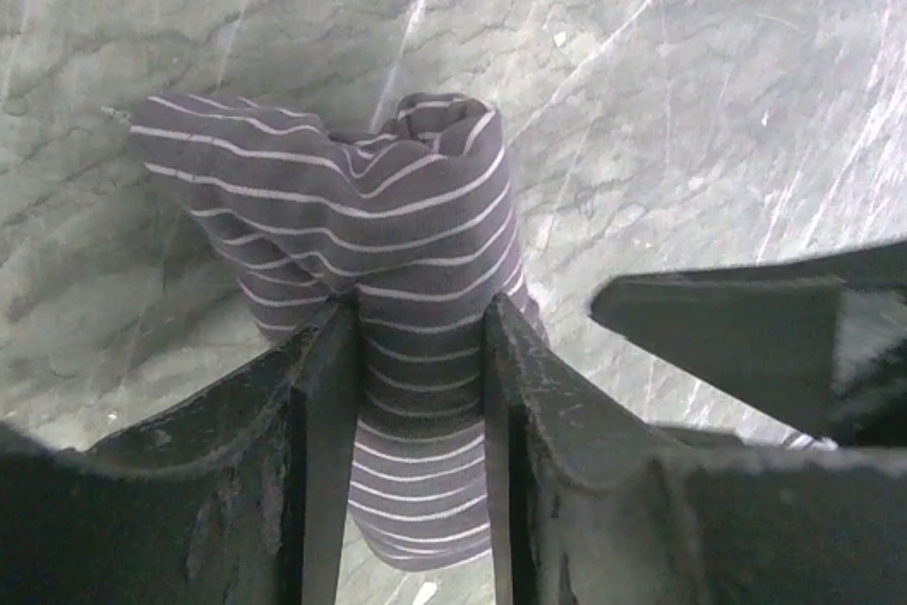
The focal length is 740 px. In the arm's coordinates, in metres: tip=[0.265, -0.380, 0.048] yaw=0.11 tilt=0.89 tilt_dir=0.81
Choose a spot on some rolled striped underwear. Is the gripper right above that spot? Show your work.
Rolled striped underwear: at (328, 185)
Going straight down, the gripper lands at: (422, 302)
Offset right in the image ≈ -0.021 m
Offset up in the image ≈ 0.028 m
Image right, in the arm's axes = (cos(yaw), sin(yaw)) = (cos(0.11), sin(0.11)) = (0.994, 0.110)
Image up, in the arm's axes = (-sin(yaw), cos(yaw)) = (-0.110, 0.994)
Move = offset right · image right + offset up · image up = -0.021 · (0.994, 0.110) + 0.028 · (-0.110, 0.994) = (-0.024, 0.026) m
Goal = tip + move = (0.265, -0.380) + (-0.024, 0.026) = (0.241, -0.354) m
Length of the move = √((-0.024)² + 0.026²) = 0.035 m
Lined up (within 0.02 m)? 0.035 ≥ 0.02, so no
